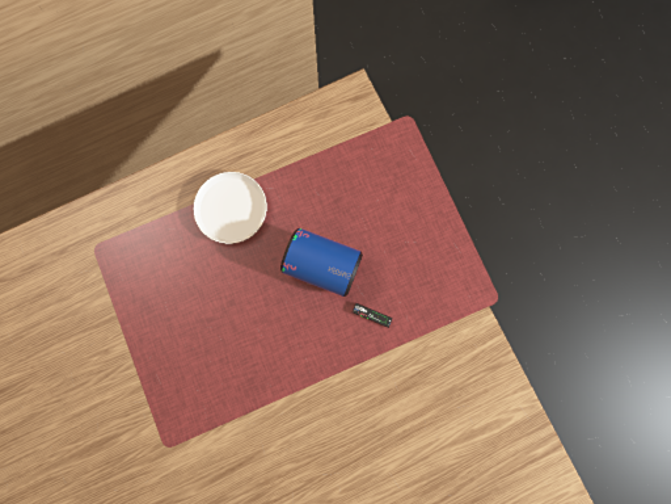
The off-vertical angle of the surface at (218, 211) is 90°.
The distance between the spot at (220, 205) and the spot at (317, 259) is 8 inches.
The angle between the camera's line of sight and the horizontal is 82°.
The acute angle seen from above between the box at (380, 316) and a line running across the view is 23°.
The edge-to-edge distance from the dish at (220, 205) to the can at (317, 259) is 2 inches.
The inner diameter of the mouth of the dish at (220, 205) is 4 inches.
